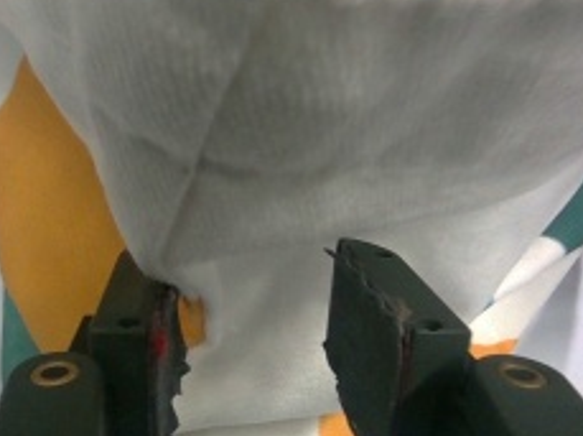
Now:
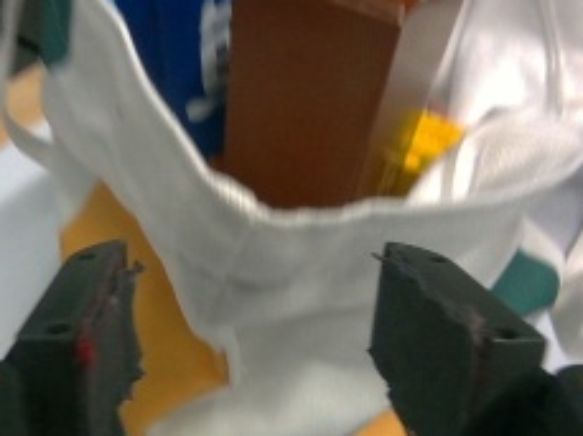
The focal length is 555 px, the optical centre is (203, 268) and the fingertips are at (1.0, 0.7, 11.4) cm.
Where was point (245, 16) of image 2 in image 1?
out of view
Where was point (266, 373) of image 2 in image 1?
[258, 325]
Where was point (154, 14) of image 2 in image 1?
out of view
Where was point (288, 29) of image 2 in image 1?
out of view
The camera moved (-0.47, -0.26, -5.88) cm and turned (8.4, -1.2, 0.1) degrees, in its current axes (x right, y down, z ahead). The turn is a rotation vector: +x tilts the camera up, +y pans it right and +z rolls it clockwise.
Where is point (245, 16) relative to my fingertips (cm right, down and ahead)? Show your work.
Same point in image 1: out of view, so can't triangulate
Estimated depth: about 15.4 cm
Right of the camera = (x - centre x) * depth / focal length = (245 - 203) * 15.4 / 555 = 1.2 cm
Down from the camera = (y - centre y) * depth / focal length = (16 - 268) * 15.4 / 555 = -7.0 cm
From the fingertips = (right, down, depth) - fingertips = (1.2, -7.0, 15.4) - (1.0, 0.7, 11.4) = (0.2, -7.7, 4.0) cm
If I closed now, would that point be between the fingertips? no
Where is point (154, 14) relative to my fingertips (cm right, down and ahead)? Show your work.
Same point in image 1: out of view, so can't triangulate
Estimated depth: about 16.7 cm
Right of the camera = (x - centre x) * depth / focal length = (154 - 203) * 16.7 / 555 = -1.5 cm
Down from the camera = (y - centre y) * depth / focal length = (14 - 268) * 16.7 / 555 = -7.6 cm
From the fingertips = (right, down, depth) - fingertips = (-1.5, -7.6, 16.7) - (1.0, 0.7, 11.4) = (-2.5, -8.3, 5.3) cm
If I closed now, would that point be between the fingertips? no
